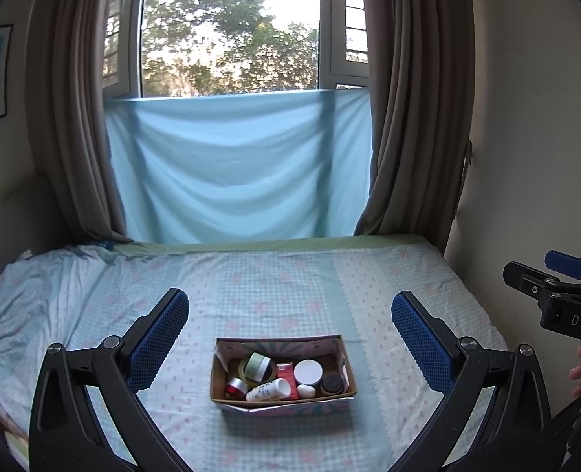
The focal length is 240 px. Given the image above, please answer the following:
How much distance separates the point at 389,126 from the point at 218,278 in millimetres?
851

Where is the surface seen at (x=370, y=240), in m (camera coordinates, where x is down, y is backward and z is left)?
(0.023, -1.020, -0.349)

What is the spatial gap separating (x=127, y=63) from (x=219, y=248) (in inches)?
39.02

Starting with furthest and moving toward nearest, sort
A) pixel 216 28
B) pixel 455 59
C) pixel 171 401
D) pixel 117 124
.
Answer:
pixel 117 124, pixel 216 28, pixel 455 59, pixel 171 401

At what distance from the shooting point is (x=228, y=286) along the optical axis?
2.654ft

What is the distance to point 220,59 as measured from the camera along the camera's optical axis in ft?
2.660

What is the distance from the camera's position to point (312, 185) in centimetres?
112.8

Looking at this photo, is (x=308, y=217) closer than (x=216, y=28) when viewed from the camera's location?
No

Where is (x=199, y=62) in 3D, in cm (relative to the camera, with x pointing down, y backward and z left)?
(-75.5, -80.4, 40.3)

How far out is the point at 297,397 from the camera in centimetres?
46.9

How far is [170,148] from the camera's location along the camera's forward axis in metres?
0.961

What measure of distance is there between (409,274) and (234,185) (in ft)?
2.792

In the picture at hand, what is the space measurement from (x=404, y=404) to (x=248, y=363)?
41.8 centimetres

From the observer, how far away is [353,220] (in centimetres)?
126.3

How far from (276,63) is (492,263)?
4.146 ft

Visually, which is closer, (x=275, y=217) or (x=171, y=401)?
(x=171, y=401)

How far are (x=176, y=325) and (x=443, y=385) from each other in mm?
118

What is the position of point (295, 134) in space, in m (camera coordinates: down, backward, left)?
(-0.441, -0.991, -0.020)

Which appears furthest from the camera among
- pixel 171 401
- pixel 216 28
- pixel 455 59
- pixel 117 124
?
pixel 117 124

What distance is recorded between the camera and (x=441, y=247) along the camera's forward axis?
1068 mm

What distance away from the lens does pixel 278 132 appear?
0.979 meters

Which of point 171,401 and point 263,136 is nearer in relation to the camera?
point 171,401

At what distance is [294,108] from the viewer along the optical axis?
0.927 meters
